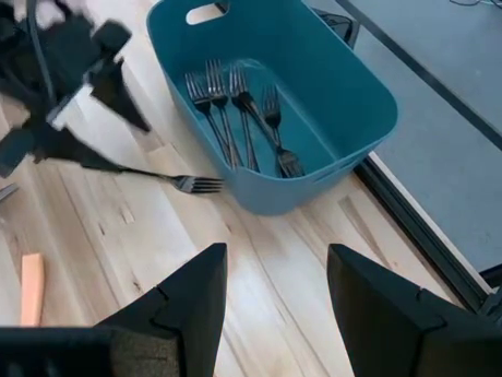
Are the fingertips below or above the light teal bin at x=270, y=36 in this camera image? The fingertips appear below the light teal bin at x=270, y=36 in the camera image.
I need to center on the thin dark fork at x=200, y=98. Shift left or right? Going by the photo, left.
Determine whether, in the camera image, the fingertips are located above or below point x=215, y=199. The fingertips appear below point x=215, y=199 in the camera image.
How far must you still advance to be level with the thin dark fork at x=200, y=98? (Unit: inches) The thin dark fork at x=200, y=98: 15.6 inches.
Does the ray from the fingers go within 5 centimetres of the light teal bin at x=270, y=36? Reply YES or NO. NO
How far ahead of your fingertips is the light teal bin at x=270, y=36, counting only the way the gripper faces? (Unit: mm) I'd say 429 millimetres.
